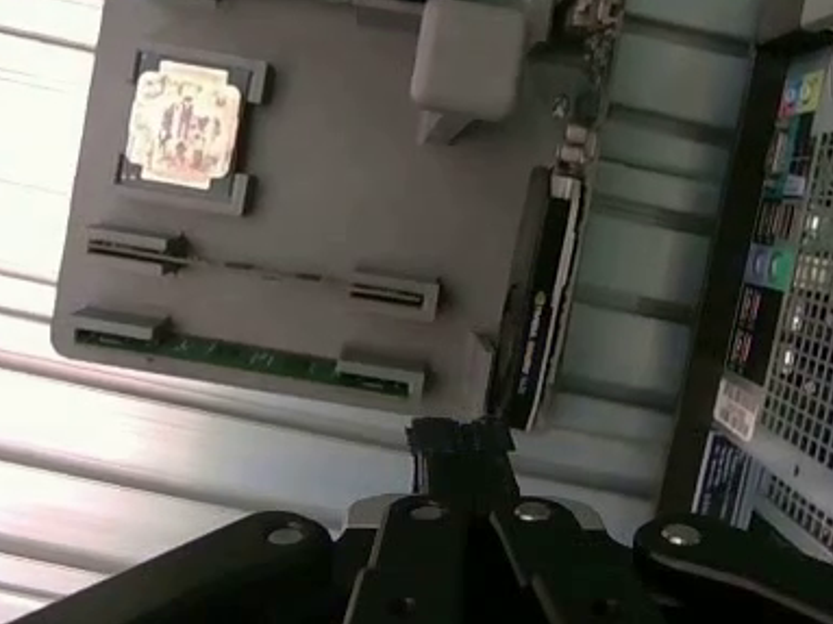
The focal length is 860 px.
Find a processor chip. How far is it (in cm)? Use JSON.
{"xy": [185, 109], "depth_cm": 34.7}
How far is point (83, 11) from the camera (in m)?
0.37
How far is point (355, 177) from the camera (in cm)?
36.1
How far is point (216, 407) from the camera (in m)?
0.37
